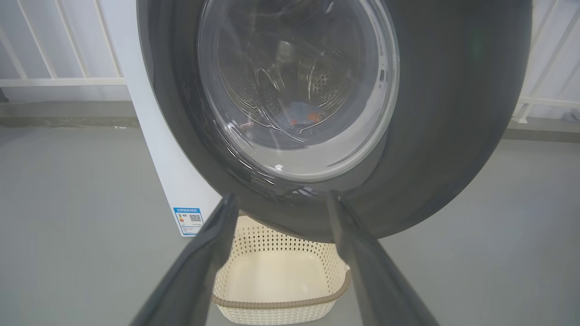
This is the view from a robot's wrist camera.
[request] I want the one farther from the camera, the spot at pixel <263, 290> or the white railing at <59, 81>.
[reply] white railing at <59, 81>
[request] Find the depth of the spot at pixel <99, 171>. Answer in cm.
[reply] 78
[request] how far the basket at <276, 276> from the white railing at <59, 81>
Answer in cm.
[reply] 135
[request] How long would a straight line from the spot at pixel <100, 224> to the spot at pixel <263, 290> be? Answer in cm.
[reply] 51
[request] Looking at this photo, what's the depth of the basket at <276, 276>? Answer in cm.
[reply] 54
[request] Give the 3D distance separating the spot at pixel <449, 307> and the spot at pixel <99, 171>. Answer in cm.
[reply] 113
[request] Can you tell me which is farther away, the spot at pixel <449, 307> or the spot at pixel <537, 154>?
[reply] spot at pixel <537, 154>
